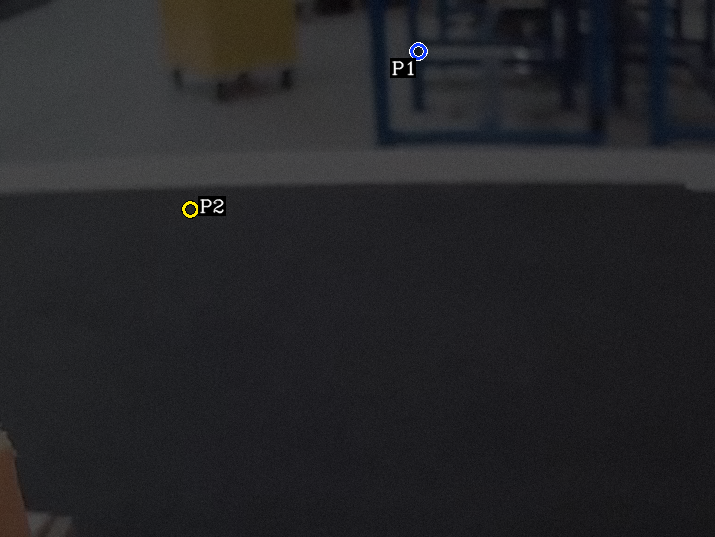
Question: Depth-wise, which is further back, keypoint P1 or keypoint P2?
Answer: keypoint P1

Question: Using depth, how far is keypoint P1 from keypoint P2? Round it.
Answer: 279 centimetres

